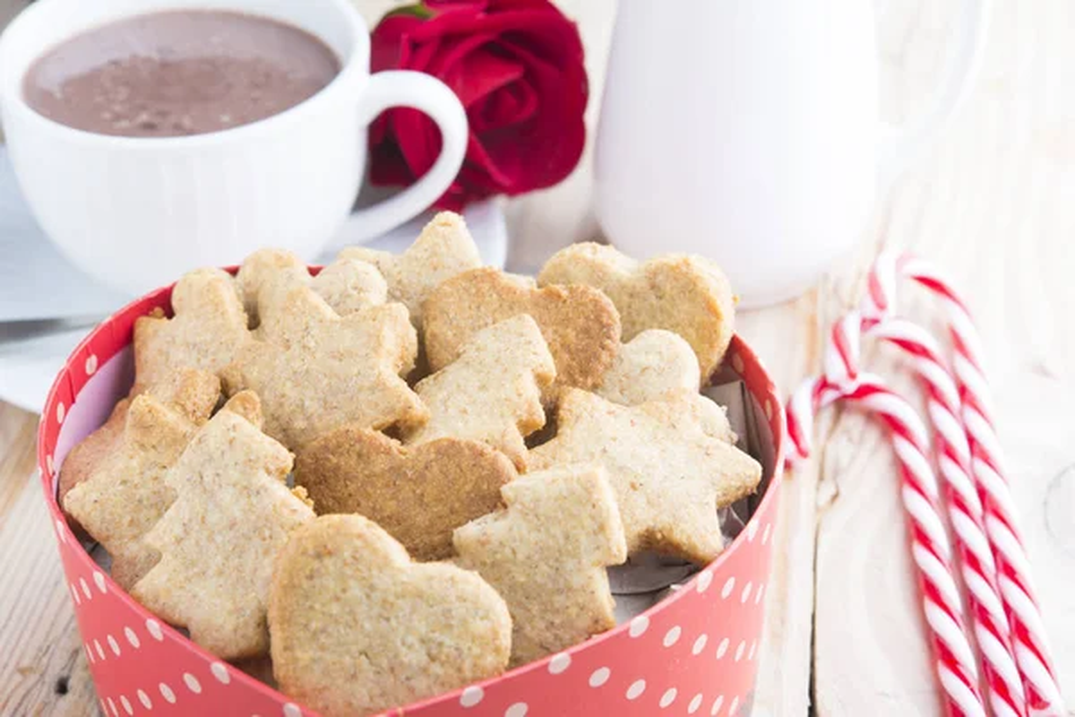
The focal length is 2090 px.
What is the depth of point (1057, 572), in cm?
56.3
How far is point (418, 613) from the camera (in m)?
0.428
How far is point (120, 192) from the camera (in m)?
0.586
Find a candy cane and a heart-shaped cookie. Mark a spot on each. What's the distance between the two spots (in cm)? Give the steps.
Candy cane: pixel (984, 472), depth ≈ 58.3 cm
Heart-shaped cookie: pixel (404, 484), depth ≈ 45.6 cm
Offset across the image ≈ 15.4 cm
Depth offset = 58.3 − 45.6 = 12.7 cm
Straight-line distance = √(offset across the image² + depth offset²) = √(15.4² + 12.7²) = 20.0 cm
